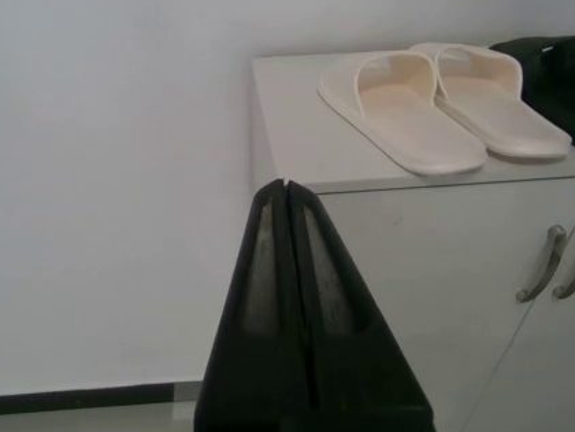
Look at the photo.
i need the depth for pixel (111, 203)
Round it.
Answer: Pixel (111, 203) sits 57 centimetres from the camera.
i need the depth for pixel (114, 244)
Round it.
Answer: Pixel (114, 244) sits 61 centimetres from the camera.
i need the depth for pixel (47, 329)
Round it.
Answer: Pixel (47, 329) sits 69 centimetres from the camera.
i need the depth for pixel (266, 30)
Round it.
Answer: Pixel (266, 30) sits 48 centimetres from the camera.
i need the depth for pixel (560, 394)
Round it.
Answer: Pixel (560, 394) sits 54 centimetres from the camera.
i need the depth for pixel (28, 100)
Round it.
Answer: Pixel (28, 100) sits 47 centimetres from the camera.
